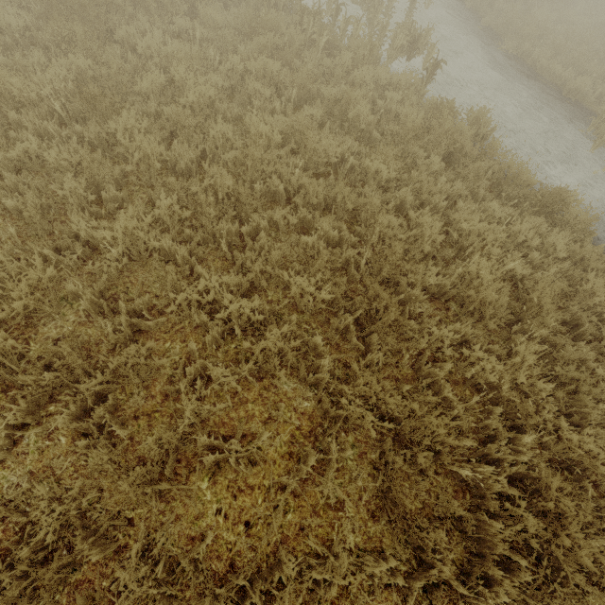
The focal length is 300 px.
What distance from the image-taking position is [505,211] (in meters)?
5.32

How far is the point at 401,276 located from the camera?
3.97 meters

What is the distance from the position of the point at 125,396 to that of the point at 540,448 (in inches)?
182

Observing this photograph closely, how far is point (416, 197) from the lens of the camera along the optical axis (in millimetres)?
5031

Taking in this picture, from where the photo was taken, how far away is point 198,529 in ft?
8.50

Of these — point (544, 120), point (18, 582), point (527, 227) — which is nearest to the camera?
point (18, 582)

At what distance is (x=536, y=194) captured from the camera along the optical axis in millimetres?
5602

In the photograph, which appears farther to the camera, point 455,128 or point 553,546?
point 455,128

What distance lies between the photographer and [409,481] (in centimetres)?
309

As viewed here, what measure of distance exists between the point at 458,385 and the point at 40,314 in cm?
470

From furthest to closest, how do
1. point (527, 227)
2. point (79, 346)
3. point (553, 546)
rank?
point (527, 227)
point (79, 346)
point (553, 546)

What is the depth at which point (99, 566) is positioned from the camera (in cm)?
217

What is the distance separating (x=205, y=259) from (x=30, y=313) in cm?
189

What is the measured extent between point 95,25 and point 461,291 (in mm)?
7940

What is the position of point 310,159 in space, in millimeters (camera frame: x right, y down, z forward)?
(131, -2338, 4938)

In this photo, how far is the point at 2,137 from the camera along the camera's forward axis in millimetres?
4086

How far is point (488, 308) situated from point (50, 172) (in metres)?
5.96

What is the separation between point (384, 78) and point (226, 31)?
3535mm

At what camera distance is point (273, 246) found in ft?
13.3

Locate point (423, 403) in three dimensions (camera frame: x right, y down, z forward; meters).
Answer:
(1.30, 1.09, 3.27)

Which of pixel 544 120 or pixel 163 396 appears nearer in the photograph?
pixel 163 396

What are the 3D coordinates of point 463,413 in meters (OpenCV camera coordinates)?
(1.83, 1.26, 3.44)

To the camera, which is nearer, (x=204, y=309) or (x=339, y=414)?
(x=339, y=414)
